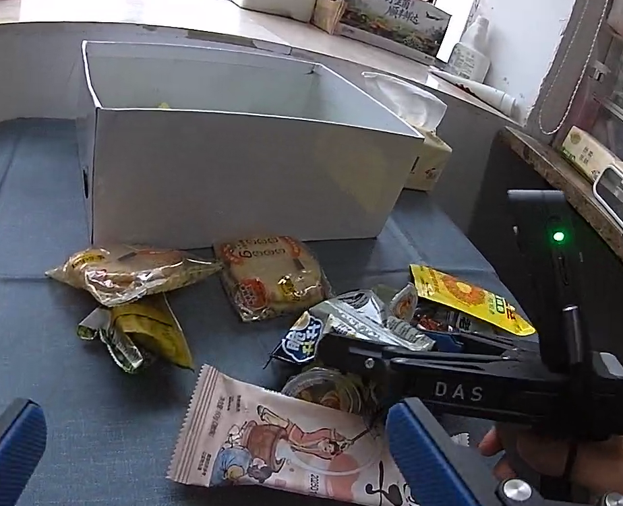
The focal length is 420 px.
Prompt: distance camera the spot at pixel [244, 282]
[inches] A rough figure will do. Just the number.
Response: 12

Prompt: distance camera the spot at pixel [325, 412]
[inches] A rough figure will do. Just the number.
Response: 9

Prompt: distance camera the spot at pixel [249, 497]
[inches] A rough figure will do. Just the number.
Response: 8

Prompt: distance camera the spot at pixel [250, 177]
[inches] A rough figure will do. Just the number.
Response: 12

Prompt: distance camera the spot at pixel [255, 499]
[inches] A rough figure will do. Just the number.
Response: 8

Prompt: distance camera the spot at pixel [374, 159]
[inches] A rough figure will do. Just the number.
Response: 14

